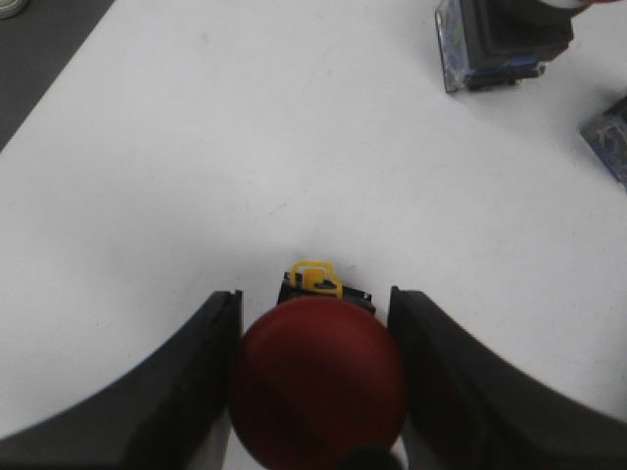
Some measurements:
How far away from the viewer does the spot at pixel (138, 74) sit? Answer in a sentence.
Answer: The z-distance from the camera to the spot at pixel (138, 74) is 181 mm.
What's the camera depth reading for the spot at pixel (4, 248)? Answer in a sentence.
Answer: The depth of the spot at pixel (4, 248) is 173 mm.
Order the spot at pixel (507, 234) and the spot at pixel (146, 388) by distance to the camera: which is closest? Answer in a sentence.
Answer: Of the spot at pixel (507, 234) and the spot at pixel (146, 388), the shallower in depth is the spot at pixel (146, 388).
